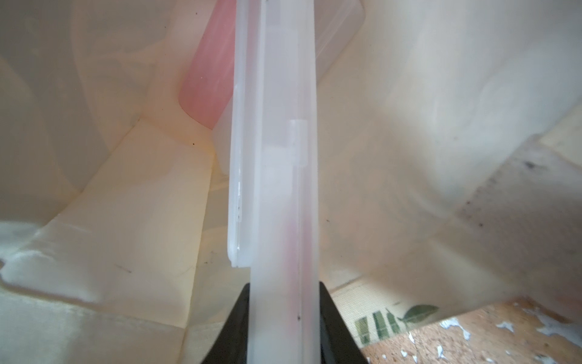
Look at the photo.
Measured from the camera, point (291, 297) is 3.1in away.
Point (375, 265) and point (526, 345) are 3.0in apart.
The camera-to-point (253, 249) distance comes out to 3.3in.
